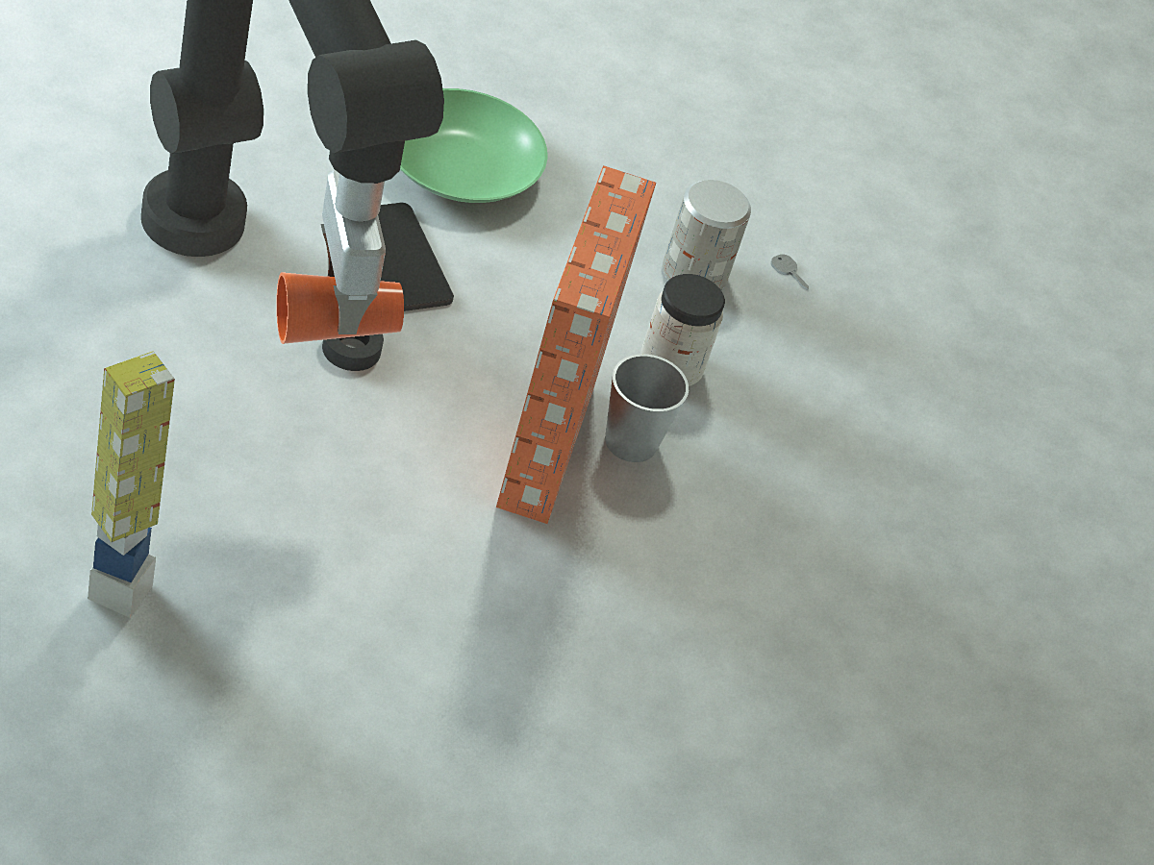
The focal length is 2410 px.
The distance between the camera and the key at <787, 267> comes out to 8.8 ft.
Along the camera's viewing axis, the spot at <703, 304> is 8.1 ft out.
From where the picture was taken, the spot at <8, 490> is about 7.4 ft away.
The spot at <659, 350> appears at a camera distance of 8.2 ft.
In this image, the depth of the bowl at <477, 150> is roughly 8.9 ft.
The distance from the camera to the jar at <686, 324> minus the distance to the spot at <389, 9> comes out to -1.3 ft.
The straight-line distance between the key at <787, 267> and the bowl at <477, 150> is 1.2 ft.
